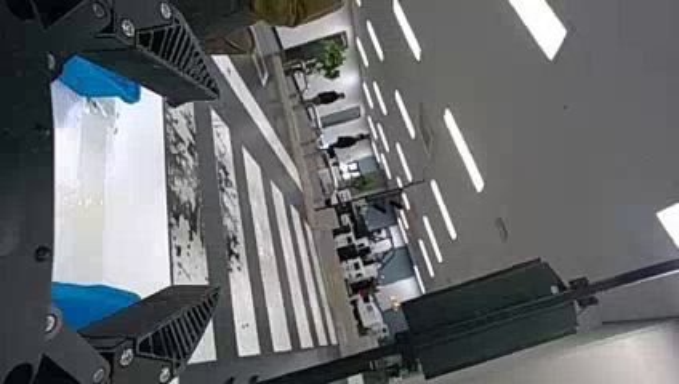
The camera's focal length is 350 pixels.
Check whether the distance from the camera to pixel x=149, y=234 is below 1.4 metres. yes
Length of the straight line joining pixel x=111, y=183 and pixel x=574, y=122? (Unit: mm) 2900
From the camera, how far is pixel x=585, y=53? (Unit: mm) 2245
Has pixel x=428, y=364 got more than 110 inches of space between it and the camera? no
